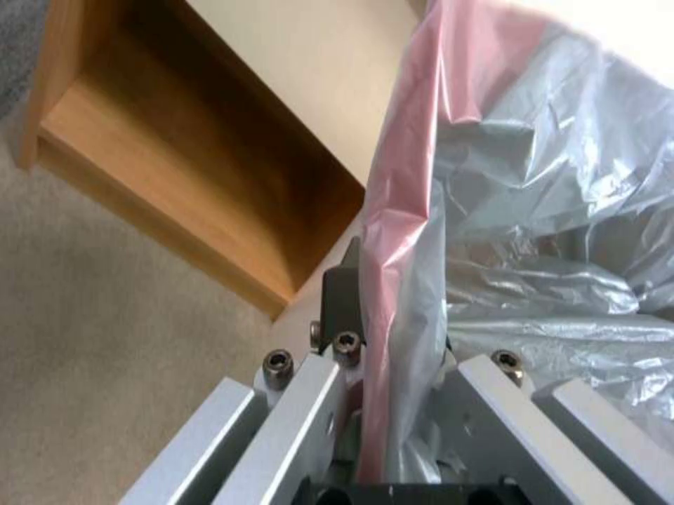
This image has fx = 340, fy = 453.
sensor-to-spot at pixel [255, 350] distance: 21.9 in
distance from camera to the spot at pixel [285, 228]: 23.6 in
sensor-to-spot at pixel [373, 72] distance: 12.3 in
